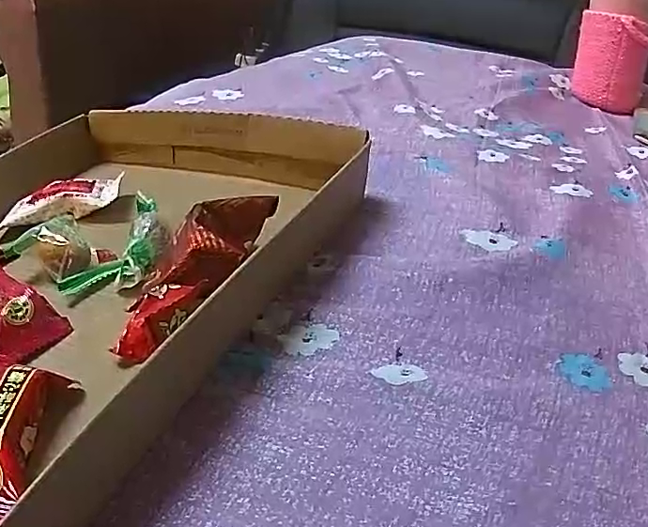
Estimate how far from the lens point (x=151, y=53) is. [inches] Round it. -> 58 in
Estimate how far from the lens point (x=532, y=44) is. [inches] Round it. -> 55 in
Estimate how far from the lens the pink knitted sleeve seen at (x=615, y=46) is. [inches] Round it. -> 21 in
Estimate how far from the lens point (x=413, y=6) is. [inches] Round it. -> 60 in
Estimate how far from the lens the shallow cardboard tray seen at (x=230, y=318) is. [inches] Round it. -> 8 in
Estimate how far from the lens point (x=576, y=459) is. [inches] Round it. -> 7 in
